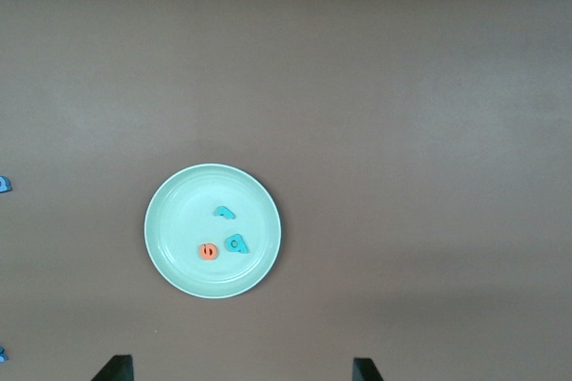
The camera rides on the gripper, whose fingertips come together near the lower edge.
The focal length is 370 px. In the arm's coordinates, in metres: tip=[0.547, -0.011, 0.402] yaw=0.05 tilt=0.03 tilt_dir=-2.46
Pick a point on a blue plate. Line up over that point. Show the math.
Blue plate: pixel (186, 219)
Going straight down, the gripper lands at: (267, 235)
Error right in the picture ≈ -0.122 m
Error up in the picture ≈ 0.023 m
Picture right, in the arm's axes = (cos(yaw), sin(yaw)) = (cos(0.05), sin(0.05)) = (0.999, 0.050)
Picture up, in the arm's axes = (-sin(yaw), cos(yaw)) = (-0.050, 0.999)
Move = error right · picture right + error up · picture up = -0.122 · (0.999, 0.050) + 0.023 · (-0.050, 0.999) = (-0.123, 0.017) m
New position = tip + move = (0.547, -0.011) + (-0.123, 0.017) = (0.424, 0.006) m
Length of the move = √((-0.123)² + 0.017²) = 0.124 m
Lined up to begin with (within 0.02 m)? 0.124 ≥ 0.02, so no
